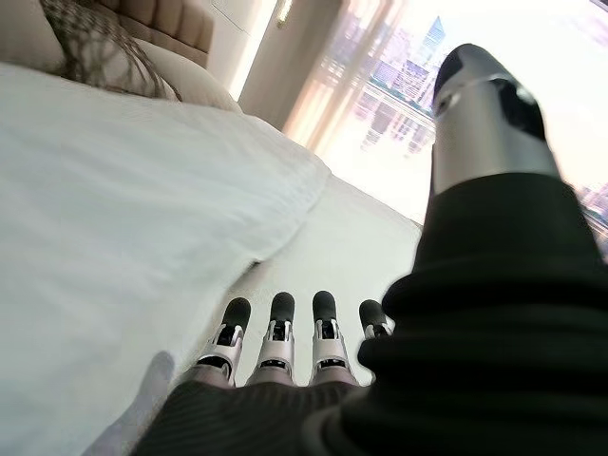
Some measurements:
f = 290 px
How far from the camera would you say pixel (180, 360) is in mm? Answer: 224 mm
distance from camera to pixel (215, 315) in mm? Answer: 266 mm
In this image, which is closer: pixel (276, 358) or pixel (140, 416)? Answer: Pixel (276, 358)
How far would I have to move to get from pixel (276, 358) to pixel (140, 416) in a straight line in mm? Answer: 151 mm
Pixel (330, 331) and pixel (129, 414): which is further from the camera? Answer: Pixel (129, 414)
I'm wondering how far pixel (129, 414) is from pixel (132, 427). [mm] Answer: 9 mm
What's the camera's distance to pixel (132, 427) in mm? Answer: 181 mm
